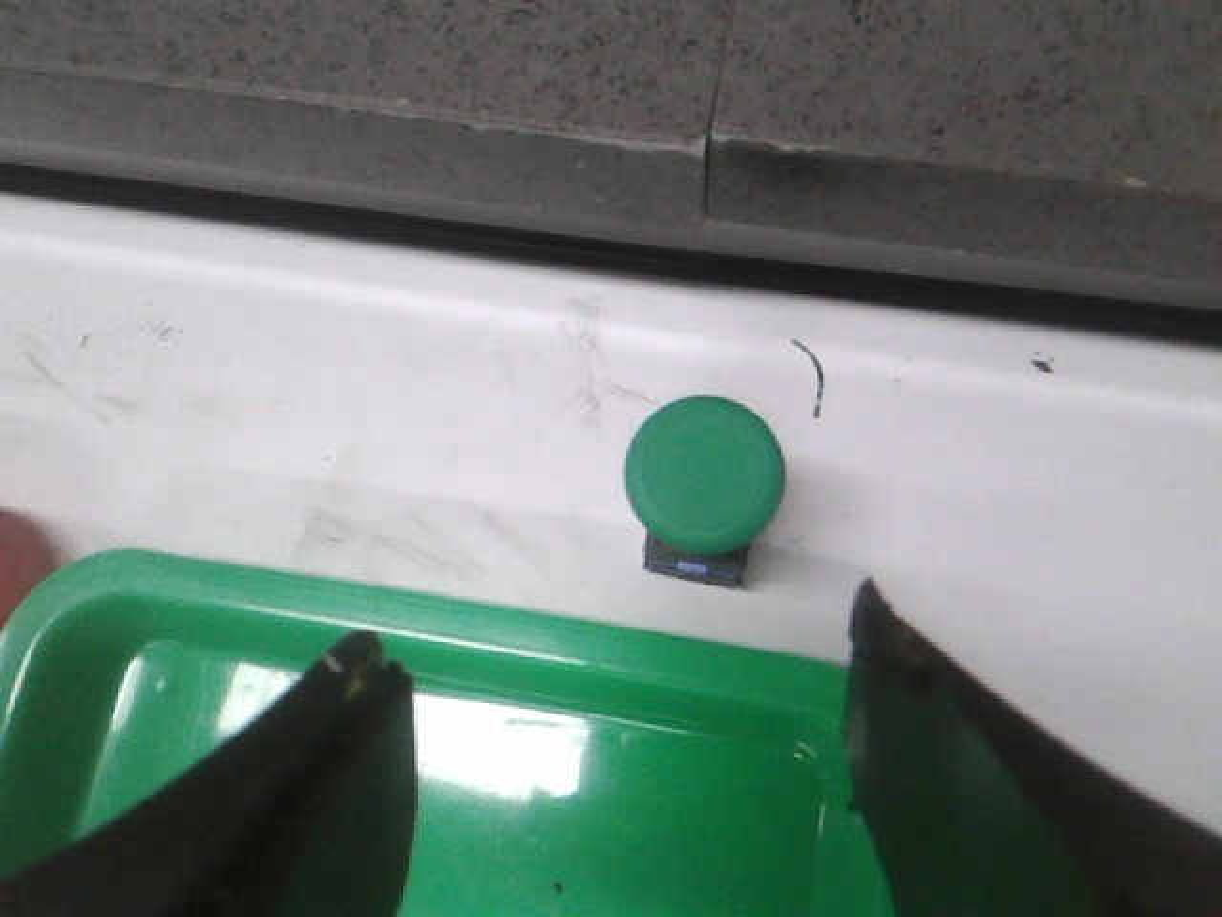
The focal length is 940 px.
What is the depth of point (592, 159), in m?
0.23
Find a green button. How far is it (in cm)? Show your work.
Location: (707, 467)
Endpoints: (705, 396), (705, 554)
Span in pixels = 554 - 396 = 158 px
True span ≈ 3.8 cm
Distance = focal length · true span / span in pixels = 940 · 3.8 / 158 = 22.6 cm
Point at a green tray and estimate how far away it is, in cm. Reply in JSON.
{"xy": [617, 772], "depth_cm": 27.1}
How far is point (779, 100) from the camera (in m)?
0.23
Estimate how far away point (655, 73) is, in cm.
23.1
